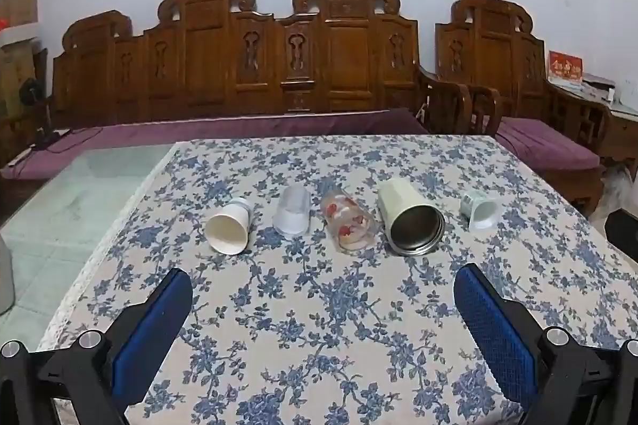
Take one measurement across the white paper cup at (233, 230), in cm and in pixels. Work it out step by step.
True size ~ 7.1 cm
Opposite edges: (217, 210), (247, 246)
Size in the image = sqrt((247 - 217)**2 + (246 - 210)**2) = 47 px
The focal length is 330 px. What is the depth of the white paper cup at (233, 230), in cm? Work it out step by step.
Distance from the camera = focal length * true size / size in the image = 330 * 7.1 / 47 = 49.9 cm
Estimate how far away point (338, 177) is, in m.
0.724
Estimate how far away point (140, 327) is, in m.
0.073
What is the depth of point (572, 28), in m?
1.441
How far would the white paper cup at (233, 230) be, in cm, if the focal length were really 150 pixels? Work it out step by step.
Distance from the camera = focal length * true size / size in the image = 150 * 7.1 / 47 = 22.7 cm
